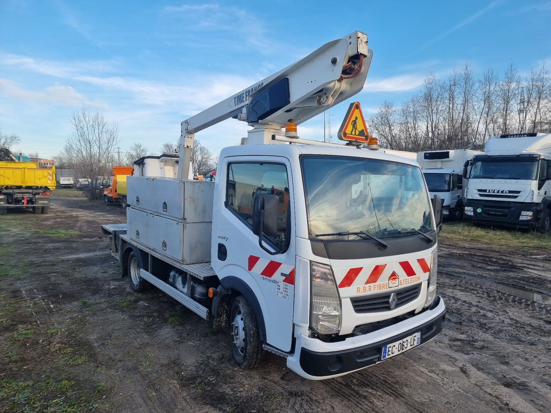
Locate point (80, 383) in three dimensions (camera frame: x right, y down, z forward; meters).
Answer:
(-1.90, 1.73, 3.40)

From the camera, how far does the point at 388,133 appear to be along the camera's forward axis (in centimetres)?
3031

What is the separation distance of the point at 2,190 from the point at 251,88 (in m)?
18.0

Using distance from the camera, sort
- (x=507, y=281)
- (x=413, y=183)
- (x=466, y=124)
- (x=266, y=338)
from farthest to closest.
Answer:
(x=466, y=124), (x=507, y=281), (x=413, y=183), (x=266, y=338)

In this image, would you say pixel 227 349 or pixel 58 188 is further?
pixel 58 188

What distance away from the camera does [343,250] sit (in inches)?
112

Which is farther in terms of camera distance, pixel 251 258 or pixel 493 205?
pixel 493 205

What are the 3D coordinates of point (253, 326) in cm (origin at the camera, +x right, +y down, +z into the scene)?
(-21, 116, 338)

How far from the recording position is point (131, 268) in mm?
6430

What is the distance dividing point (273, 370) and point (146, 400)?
1.24 metres

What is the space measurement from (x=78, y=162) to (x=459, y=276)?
36.2 meters

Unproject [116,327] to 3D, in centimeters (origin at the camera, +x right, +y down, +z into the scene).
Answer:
(-215, 164, 472)

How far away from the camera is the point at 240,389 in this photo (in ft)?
10.9

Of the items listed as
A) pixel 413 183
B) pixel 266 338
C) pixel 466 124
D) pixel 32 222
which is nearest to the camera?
pixel 266 338

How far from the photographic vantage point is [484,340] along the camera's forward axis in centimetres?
439

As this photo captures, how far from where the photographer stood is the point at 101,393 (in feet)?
10.6

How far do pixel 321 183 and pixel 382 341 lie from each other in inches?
56.2

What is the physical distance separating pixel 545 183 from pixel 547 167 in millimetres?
569

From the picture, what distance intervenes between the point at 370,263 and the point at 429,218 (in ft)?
4.03

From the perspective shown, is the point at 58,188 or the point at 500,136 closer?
the point at 500,136

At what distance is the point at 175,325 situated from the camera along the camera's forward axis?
15.8 ft

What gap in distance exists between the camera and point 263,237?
3213 millimetres

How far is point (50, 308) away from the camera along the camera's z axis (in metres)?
5.38
